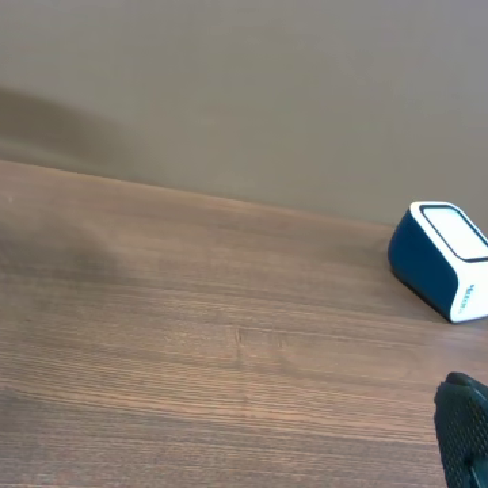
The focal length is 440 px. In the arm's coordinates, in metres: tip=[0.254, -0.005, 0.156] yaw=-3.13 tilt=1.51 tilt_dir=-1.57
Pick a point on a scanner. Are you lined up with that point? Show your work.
Scanner: at (449, 260)
Where the gripper would land, going straight down: below the image
Offset right in the image ≈ 0.275 m
Offset up in the image ≈ 0.317 m
Image right, in the arm's axes = (cos(yaw), sin(yaw)) = (cos(-3.13), sin(-3.13)) = (-1.000, -0.012)
Image up, in the arm's axes = (-sin(yaw), cos(yaw)) = (0.012, -1.000)
Move = offset right · image right + offset up · image up = 0.275 · (-1.000, -0.012) + 0.317 · (0.012, -1.000) = (-0.271, -0.320) m
Target = tip + move = (0.254, -0.005) + (-0.271, -0.320) = (-0.017, -0.325) m
Length of the move = √((-0.271)² + (-0.320)²) = 0.419 m
Lined up (within 0.02 m)? 0.419 ≥ 0.02, so no
